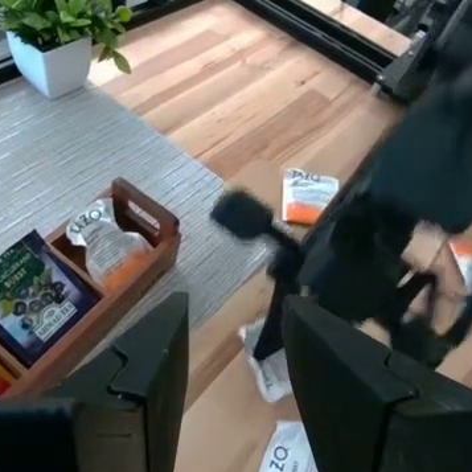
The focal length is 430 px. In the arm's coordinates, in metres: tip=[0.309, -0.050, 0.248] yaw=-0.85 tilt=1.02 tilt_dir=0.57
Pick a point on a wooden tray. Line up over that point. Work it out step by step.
Wooden tray: at (144, 218)
Spot straight below the gripper: below the image
Gap right in the image ≈ -0.017 m
Gap up in the image ≈ 0.199 m
Image right, in the arm's axes = (cos(yaw), sin(yaw)) = (cos(-0.85), sin(-0.85)) = (0.660, -0.751)
Image up, in the arm's axes = (-sin(yaw), cos(yaw)) = (0.751, 0.660)
Move = gap right × image right + gap up × image up = -0.017 × (0.660, -0.751) + 0.199 × (0.751, 0.660) = (0.138, 0.144) m
New position = tip + move = (0.309, -0.050) + (0.138, 0.144) = (0.447, 0.094) m
Distance to move = √(0.138² + 0.144²) = 0.199 m
Already lined up (within 0.02 m)? 0.199 ≥ 0.02, so no
